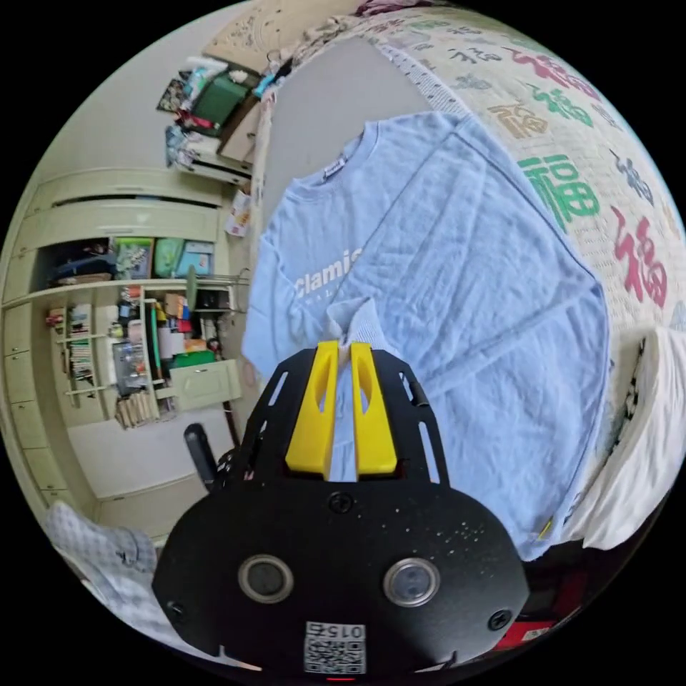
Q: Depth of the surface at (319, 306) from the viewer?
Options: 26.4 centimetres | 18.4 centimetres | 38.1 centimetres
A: 38.1 centimetres
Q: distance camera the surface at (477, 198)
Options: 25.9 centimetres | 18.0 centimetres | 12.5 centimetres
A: 18.0 centimetres
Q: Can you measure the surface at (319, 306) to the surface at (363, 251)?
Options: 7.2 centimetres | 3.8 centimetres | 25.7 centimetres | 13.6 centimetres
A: 13.6 centimetres
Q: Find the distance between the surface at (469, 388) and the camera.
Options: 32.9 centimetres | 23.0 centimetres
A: 23.0 centimetres
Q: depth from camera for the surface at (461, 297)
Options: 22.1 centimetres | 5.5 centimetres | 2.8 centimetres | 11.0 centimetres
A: 22.1 centimetres
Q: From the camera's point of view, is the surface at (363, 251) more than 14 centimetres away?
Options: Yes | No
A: Yes
